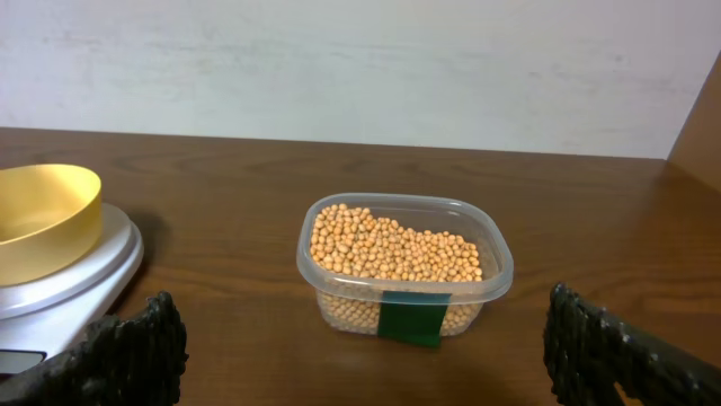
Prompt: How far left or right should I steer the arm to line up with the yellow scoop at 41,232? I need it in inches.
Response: The lateral move that lines the hand up with the yellow scoop at 41,232 is 8.5 inches to the left.

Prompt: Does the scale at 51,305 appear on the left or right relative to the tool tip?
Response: To bring the tool in line with the scale at 51,305, nudge it left.

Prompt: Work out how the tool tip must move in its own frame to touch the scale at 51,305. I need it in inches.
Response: Measured from the fingertips in the gripper's own frame, the scale at 51,305 lies 8.9 inches to the left, 4.3 inches down and 5.4 inches forward.

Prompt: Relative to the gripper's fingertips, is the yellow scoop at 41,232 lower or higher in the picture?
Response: The yellow scoop at 41,232 is higher in the picture.

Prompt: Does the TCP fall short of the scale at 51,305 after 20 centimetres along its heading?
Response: nope

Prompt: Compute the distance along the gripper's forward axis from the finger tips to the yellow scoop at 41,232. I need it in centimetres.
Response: The forward distance from the fingertips along the gripper's pointing direction to the yellow scoop at 41,232 is 14.2 centimetres.

